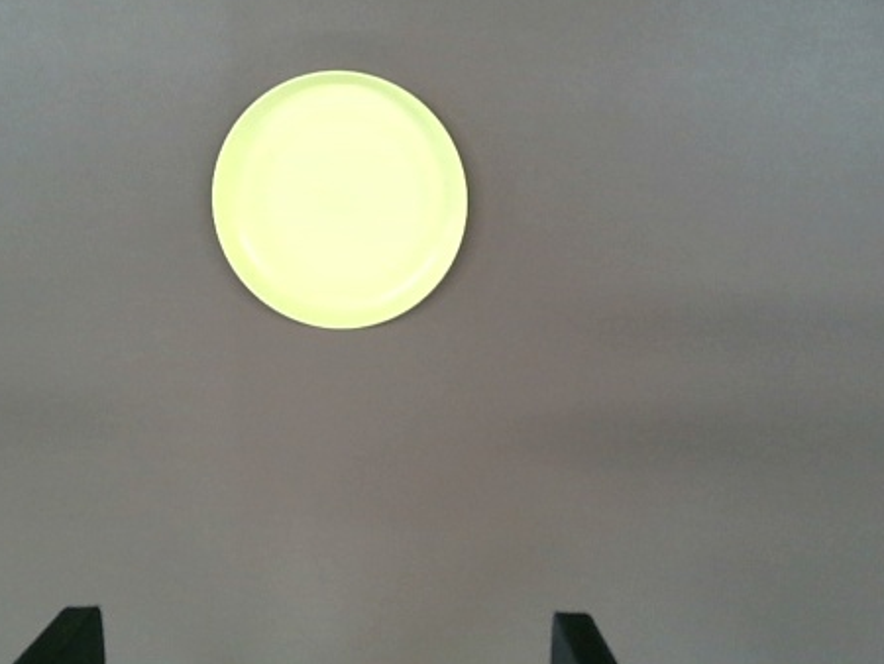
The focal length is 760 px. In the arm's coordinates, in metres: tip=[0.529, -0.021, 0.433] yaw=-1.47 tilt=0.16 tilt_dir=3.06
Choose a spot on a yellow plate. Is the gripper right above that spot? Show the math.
Yellow plate: pixel (338, 193)
Spot straight below the gripper: (382, 279)
Gap right in the image ≈ -0.032 m
Gap up in the image ≈ 0.065 m
Image right, in the arm's axes = (cos(yaw), sin(yaw)) = (cos(-1.47), sin(-1.47)) = (0.101, -0.995)
Image up, in the arm's axes = (-sin(yaw), cos(yaw)) = (0.995, 0.101)
Move = gap right × image right + gap up × image up = -0.032 × (0.101, -0.995) + 0.065 × (0.995, 0.101) = (0.061, 0.038) m
Target = tip + move = (0.529, -0.021) + (0.061, 0.038) = (0.590, 0.017) m
Length of the move = √(0.061² + 0.038²) = 0.072 m
Lined up (within 0.02 m)? 0.072 ≥ 0.02, so no
